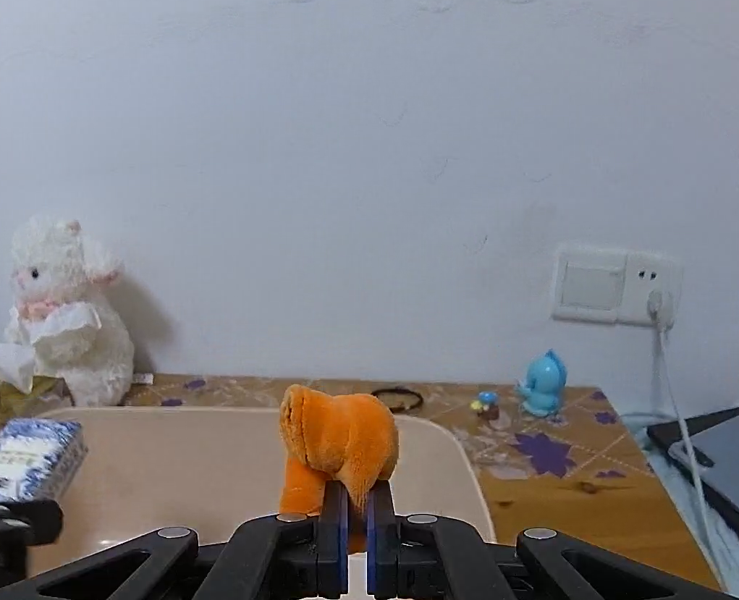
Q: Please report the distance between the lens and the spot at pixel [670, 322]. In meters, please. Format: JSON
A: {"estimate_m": 0.604}
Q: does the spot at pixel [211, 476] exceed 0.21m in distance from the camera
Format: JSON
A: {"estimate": true}
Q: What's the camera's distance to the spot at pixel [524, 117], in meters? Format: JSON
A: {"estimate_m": 0.556}
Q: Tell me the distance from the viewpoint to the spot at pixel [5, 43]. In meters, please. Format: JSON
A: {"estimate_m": 0.528}
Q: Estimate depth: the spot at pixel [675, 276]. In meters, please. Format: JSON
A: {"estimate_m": 0.596}
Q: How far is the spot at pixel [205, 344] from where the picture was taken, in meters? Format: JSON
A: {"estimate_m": 0.649}
